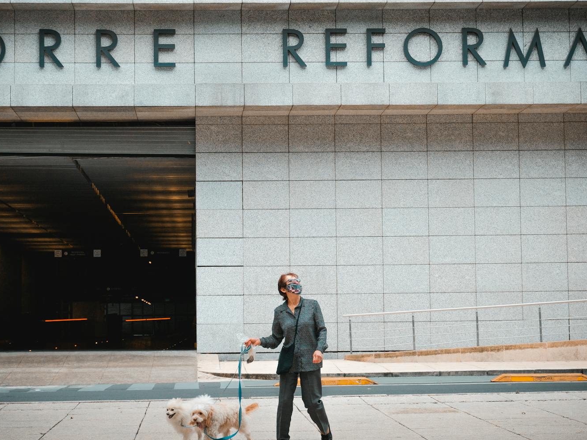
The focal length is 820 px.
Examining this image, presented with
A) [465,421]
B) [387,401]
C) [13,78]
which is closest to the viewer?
[465,421]

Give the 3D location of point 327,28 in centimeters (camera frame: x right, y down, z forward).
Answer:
(76, -433, 1855)

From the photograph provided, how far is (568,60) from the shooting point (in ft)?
61.8

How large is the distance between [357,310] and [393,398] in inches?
256

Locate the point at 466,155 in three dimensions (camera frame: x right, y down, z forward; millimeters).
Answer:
(3994, -1496, 19185)

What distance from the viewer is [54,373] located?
16.1 metres

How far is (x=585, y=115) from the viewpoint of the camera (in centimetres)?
1935

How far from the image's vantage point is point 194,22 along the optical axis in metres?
18.3

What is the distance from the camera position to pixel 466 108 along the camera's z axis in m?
18.4

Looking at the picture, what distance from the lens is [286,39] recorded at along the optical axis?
18.4 meters

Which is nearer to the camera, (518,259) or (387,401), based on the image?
(387,401)

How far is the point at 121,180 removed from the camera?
2374 centimetres

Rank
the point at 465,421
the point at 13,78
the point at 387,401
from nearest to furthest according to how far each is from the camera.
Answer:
the point at 465,421 < the point at 387,401 < the point at 13,78

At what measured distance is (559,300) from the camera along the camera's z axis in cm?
1910

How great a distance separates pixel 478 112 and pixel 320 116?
3617 mm

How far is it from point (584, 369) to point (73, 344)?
735 inches

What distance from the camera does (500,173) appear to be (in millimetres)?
19199

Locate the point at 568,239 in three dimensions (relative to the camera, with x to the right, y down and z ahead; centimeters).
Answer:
(629, 45, 1921)

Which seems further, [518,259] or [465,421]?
[518,259]

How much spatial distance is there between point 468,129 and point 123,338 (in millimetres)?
24749

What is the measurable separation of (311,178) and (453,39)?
4.49 metres

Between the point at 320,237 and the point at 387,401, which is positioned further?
the point at 320,237

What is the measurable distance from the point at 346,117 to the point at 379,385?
712cm
